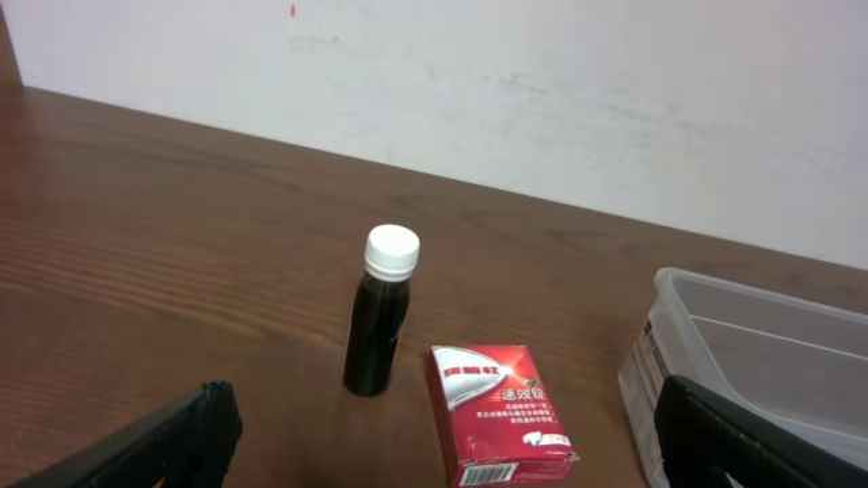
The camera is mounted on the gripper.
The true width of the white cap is 2.7 cm.
